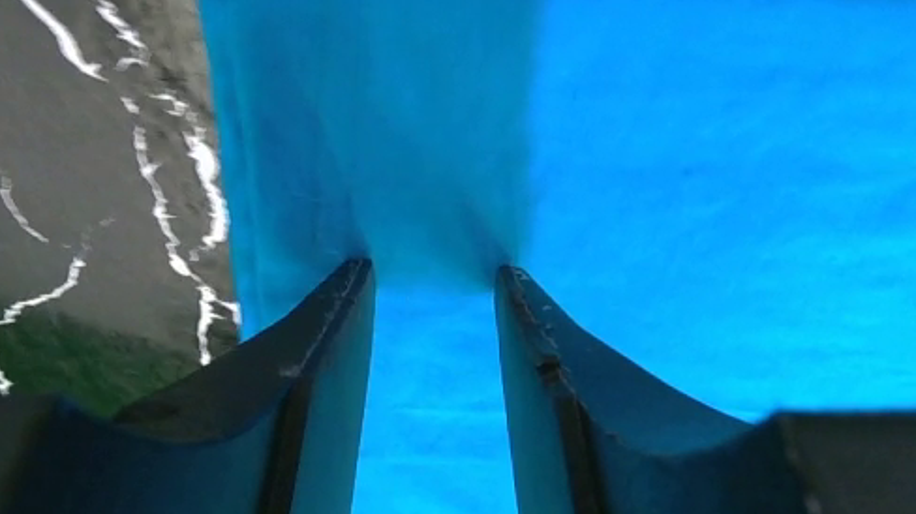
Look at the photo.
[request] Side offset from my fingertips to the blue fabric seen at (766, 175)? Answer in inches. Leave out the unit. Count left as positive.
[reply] -2.6
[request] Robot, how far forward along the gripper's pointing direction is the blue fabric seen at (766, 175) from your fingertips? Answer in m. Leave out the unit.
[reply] 0.013
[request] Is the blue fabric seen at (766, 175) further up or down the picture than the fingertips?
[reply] up
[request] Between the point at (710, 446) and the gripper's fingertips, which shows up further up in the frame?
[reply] the gripper's fingertips
